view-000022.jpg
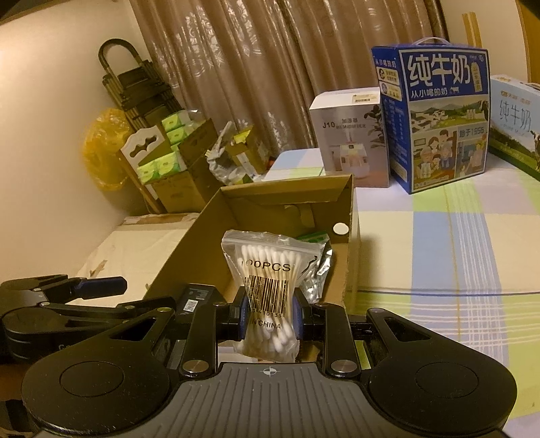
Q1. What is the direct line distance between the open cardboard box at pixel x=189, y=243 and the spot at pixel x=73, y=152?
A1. 1.41 metres

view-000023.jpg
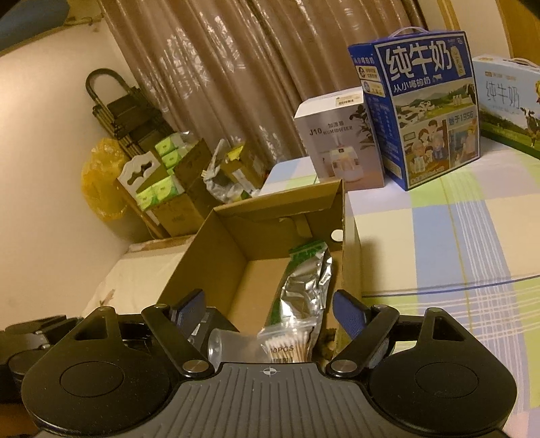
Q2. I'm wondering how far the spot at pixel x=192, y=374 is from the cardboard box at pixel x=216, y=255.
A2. 0.34 metres

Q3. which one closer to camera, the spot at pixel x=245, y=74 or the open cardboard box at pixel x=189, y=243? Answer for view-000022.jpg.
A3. the open cardboard box at pixel x=189, y=243

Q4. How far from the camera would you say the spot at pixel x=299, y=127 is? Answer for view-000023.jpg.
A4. 0.44 metres

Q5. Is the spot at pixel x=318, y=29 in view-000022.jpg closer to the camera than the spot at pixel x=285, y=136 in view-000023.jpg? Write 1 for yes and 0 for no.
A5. 1

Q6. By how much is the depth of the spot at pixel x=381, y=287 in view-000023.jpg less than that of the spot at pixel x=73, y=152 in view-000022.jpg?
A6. 0.80 metres

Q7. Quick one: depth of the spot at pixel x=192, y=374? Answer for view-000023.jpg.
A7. 0.05 metres

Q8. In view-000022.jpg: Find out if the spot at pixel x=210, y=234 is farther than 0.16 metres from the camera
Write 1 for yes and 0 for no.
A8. 1

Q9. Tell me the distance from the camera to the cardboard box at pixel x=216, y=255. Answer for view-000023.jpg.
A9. 0.39 metres

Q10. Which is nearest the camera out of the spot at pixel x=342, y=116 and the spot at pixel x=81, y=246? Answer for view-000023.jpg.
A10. the spot at pixel x=342, y=116

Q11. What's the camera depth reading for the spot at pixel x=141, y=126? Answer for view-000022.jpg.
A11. 1.41 metres

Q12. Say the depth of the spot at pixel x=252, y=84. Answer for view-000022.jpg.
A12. 1.39 metres

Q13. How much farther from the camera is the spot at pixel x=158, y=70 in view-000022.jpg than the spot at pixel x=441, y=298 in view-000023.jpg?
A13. 1.25 metres

